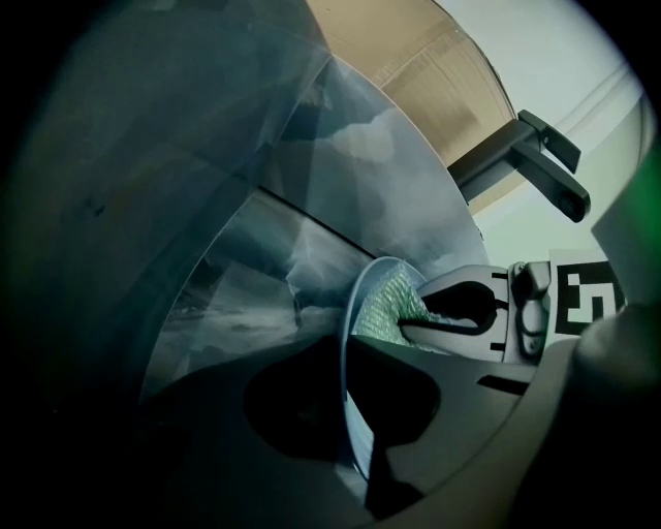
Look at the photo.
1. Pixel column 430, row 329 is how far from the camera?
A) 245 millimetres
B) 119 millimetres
B)
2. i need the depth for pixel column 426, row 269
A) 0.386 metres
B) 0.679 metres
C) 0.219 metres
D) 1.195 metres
C)
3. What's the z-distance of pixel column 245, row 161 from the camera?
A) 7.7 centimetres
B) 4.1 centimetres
A)
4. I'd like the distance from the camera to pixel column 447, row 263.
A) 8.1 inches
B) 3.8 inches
A)
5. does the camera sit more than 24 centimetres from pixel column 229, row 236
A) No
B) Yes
A)
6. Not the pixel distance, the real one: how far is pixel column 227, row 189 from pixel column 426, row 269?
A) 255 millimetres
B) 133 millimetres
A)
